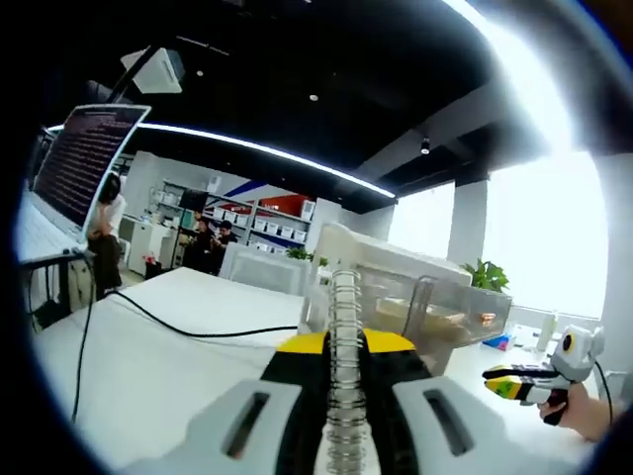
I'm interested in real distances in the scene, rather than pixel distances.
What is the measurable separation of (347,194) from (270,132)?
259.0 cm

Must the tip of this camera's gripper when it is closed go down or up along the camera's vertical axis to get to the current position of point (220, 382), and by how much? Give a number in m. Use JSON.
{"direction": "down", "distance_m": 0.137}

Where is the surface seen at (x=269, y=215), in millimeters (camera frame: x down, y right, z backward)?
(-701, -1676, -4942)

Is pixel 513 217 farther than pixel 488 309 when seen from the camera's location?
Yes

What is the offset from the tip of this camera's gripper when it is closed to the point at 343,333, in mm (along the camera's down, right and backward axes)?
(-9, 5, 34)

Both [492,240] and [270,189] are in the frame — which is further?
[270,189]

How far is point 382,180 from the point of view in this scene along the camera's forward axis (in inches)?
160.94

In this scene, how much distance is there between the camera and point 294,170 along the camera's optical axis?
456.4cm

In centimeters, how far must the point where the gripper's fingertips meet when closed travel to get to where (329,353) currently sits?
3.6

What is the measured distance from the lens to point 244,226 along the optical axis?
15.300ft

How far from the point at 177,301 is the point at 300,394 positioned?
1.727 ft

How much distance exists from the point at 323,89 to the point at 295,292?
2.350 m

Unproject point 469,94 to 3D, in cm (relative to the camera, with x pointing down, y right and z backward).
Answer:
(-144.7, 128.1, -132.8)

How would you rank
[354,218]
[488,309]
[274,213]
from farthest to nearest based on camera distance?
[354,218]
[274,213]
[488,309]

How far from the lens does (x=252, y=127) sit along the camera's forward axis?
9.980 ft

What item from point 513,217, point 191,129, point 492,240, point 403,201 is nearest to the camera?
point 513,217

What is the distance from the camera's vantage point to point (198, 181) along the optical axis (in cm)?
404.9

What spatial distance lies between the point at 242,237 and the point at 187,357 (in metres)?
4.862

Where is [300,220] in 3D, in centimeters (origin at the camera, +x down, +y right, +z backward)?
(-59.5, -94.4, -522.9)

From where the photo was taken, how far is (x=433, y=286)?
13.6 centimetres

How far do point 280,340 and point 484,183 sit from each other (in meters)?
3.084

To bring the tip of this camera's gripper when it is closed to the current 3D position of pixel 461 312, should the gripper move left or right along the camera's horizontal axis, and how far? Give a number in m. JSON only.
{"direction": "right", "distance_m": 0.111}

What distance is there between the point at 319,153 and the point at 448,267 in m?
3.817

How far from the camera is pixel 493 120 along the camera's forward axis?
58.40 inches

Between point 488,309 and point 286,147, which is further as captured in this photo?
point 286,147

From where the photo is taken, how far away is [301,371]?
2.71 inches

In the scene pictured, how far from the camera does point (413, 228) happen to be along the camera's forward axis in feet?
12.089
